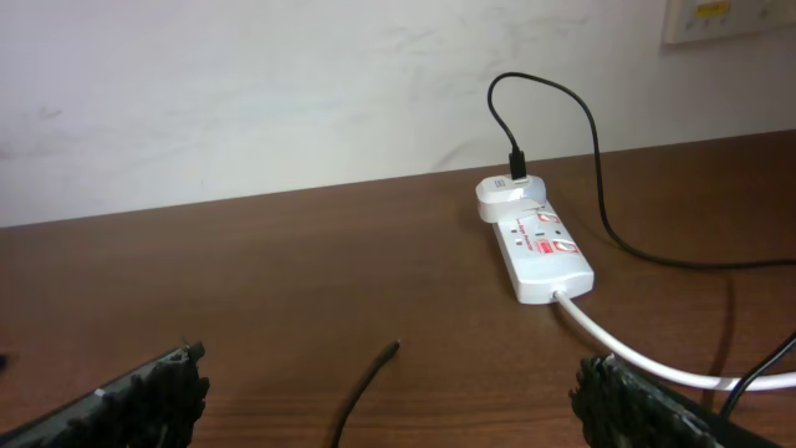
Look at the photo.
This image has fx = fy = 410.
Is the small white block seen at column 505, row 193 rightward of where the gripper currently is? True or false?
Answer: True.
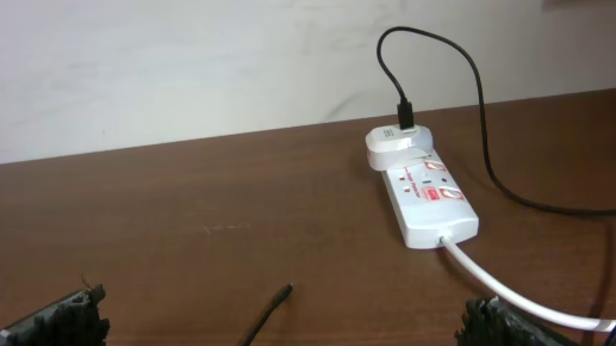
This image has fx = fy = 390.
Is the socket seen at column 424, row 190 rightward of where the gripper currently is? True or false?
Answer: True.
